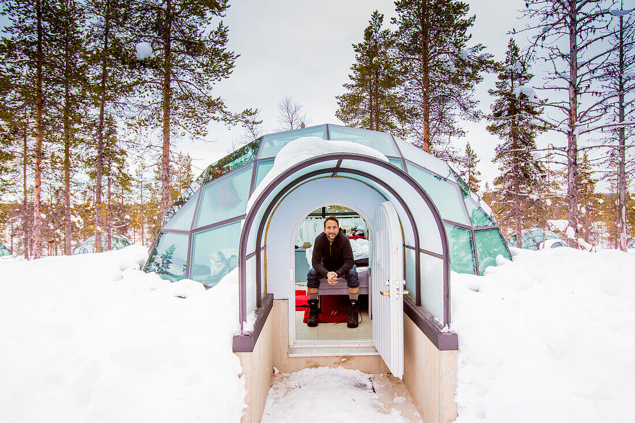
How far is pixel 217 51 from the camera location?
36.8 ft

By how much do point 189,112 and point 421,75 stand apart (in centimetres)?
1000

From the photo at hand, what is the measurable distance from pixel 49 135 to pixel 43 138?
401 millimetres

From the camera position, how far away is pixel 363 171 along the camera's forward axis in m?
3.68

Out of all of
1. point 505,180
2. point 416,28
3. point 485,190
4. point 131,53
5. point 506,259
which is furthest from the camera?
point 485,190

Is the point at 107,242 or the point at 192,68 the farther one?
the point at 107,242

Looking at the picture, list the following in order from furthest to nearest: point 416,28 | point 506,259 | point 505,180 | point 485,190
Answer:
point 485,190, point 505,180, point 416,28, point 506,259

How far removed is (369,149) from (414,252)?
1.55 m

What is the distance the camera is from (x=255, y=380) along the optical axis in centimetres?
290

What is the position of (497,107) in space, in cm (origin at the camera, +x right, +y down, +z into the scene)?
(907, -527, 1482)

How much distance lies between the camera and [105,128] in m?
13.9

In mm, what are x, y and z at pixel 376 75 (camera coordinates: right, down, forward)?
(3239, -7531, 16250)

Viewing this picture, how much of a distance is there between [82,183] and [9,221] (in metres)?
6.19

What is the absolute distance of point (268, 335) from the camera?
3883mm

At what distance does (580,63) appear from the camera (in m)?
7.41

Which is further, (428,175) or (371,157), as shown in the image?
(428,175)

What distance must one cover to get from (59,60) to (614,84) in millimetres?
19769

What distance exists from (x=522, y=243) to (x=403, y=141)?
12.7m

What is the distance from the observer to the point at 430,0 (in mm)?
12555

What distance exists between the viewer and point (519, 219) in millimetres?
14922

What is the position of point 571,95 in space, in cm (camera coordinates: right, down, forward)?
(650, -297, 752)

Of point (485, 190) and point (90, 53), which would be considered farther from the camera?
point (485, 190)

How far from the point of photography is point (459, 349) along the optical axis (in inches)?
107
